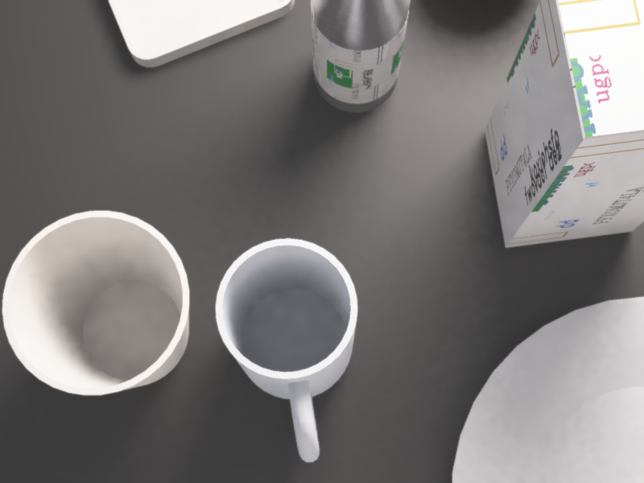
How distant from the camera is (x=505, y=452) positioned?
567mm

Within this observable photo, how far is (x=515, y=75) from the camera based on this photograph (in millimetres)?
522

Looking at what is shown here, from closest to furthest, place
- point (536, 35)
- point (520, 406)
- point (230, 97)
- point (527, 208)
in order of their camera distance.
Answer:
point (536, 35) → point (527, 208) → point (520, 406) → point (230, 97)

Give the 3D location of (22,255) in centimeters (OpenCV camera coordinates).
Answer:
(-14.5, 0.7, 50.5)

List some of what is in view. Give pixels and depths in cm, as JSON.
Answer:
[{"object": "mug", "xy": [290, 324], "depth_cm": 59.2}]

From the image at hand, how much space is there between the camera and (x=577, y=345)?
577 millimetres

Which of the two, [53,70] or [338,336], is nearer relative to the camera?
[338,336]

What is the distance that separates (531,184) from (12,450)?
1.043ft

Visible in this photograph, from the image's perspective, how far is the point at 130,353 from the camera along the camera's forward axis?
1.932 ft

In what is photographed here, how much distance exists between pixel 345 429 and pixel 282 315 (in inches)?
2.87

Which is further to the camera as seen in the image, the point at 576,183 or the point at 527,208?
the point at 527,208

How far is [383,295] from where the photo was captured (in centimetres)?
59.9

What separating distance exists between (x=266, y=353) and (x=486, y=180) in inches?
6.46

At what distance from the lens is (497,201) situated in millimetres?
612

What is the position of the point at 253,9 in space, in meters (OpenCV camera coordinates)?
(-0.042, -0.142, 0.638)

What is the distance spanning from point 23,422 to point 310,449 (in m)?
0.184

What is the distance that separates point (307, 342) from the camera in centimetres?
58.9

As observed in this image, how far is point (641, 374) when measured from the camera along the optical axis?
0.581 metres
